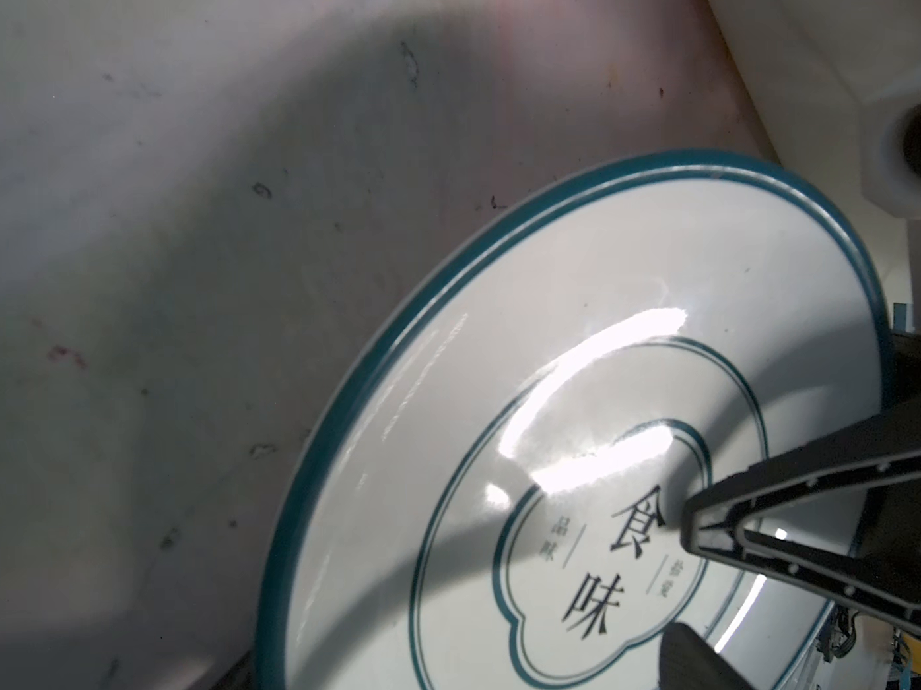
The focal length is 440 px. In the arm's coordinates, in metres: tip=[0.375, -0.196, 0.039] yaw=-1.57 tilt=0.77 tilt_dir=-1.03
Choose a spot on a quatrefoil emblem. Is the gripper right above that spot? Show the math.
Quatrefoil emblem: pixel (601, 557)
Going straight down, the gripper lands at: (453, 609)
Gap right in the picture ≈ 0.047 m
Gap up in the picture ≈ -0.001 m
Picture right, in the arm's axes = (cos(yaw), sin(yaw)) = (cos(-1.57), sin(-1.57)) = (0.001, -1.000)
Picture up, in the arm's axes = (-sin(yaw), cos(yaw)) = (1.000, 0.001)
Move = gap right × picture right + gap up × picture up = 0.047 × (0.001, -1.000) + (-0.001) × (1.000, 0.001) = (-0.001, -0.047) m
New position = tip + move = (0.375, -0.196) + (-0.001, -0.047) = (0.374, -0.243) m
Distance to move = √((-0.001)² + (-0.047)²) = 0.047 m
Lined up (within 0.02 m)? 0.047 ≥ 0.02, so no
